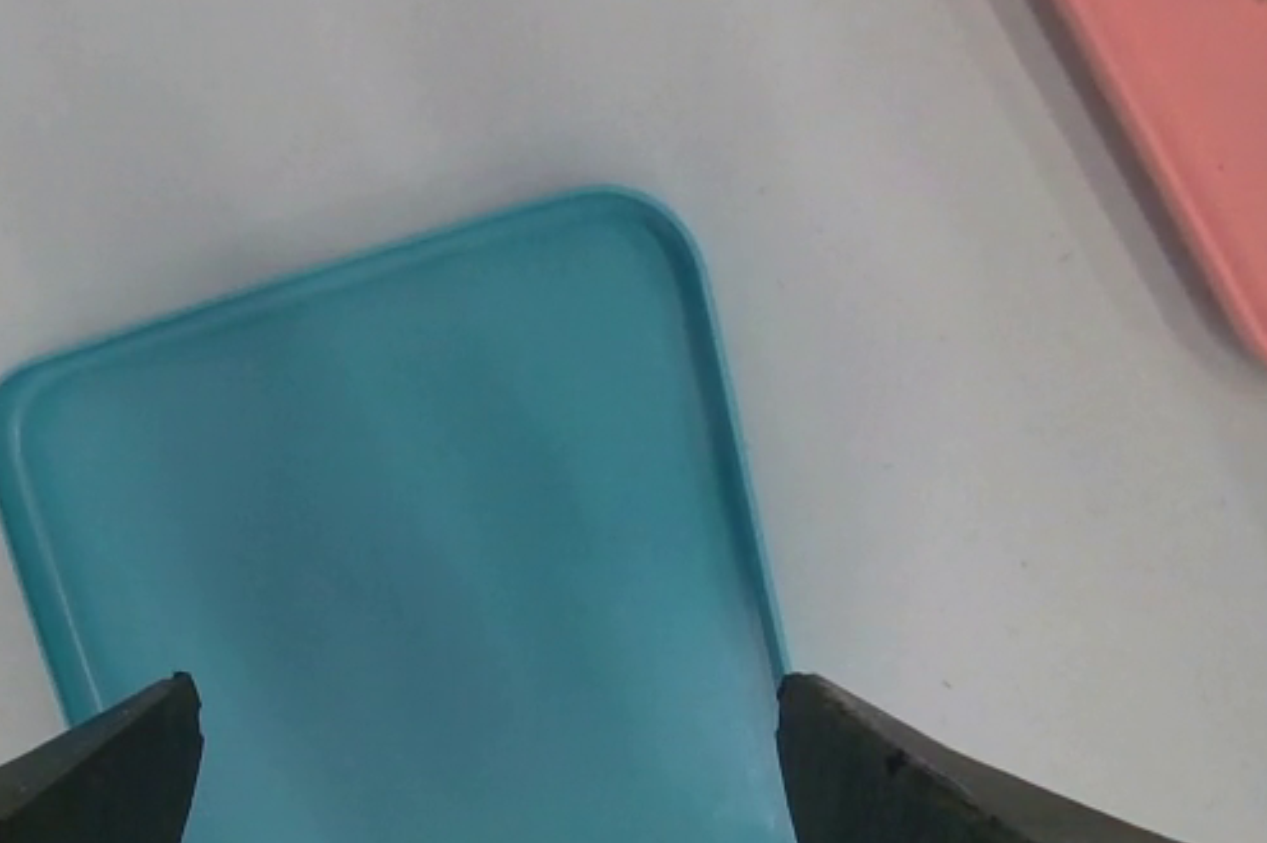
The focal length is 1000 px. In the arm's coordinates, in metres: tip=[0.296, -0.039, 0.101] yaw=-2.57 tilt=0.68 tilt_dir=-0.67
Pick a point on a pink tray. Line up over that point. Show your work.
Pink tray: at (1199, 65)
Spot straight below the gripper: (587, 555)
Error right in the image ~ 0.112 m
Error up in the image ~ 0.100 m
Image right, in the arm's axes = (cos(yaw), sin(yaw)) = (cos(-2.57), sin(-2.57)) = (-0.841, -0.541)
Image up, in the arm's axes = (-sin(yaw), cos(yaw)) = (0.541, -0.841)
Move = error right * image right + error up * image up = 0.112 * (-0.841, -0.541) + 0.100 * (0.541, -0.841) = (-0.040, -0.145) m
Goal = tip + move = (0.296, -0.039) + (-0.040, -0.145) = (0.256, -0.184) m
Distance to move = sqrt((-0.040)**2 + (-0.145)**2) = 0.150 m
Lined up before moving (within 0.02 m)? 0.150 >= 0.02, so no
